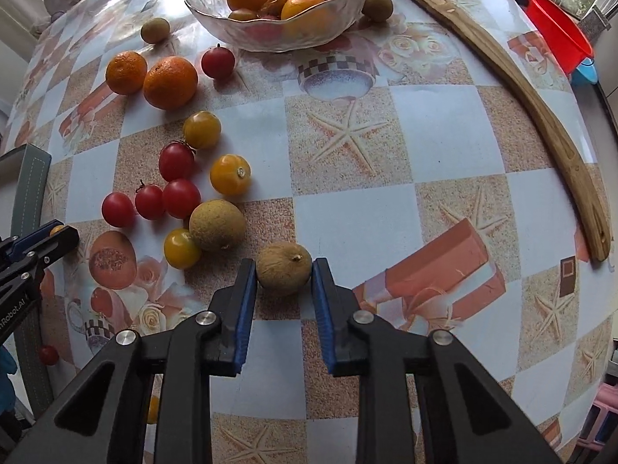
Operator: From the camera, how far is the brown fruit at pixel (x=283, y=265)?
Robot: 11.1 cm
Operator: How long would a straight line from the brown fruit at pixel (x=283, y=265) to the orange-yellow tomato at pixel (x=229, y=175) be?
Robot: 5.2 cm
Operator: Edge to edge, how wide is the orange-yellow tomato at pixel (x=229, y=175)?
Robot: 2.1 cm
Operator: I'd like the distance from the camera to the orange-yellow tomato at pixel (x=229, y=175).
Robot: 13.2 cm
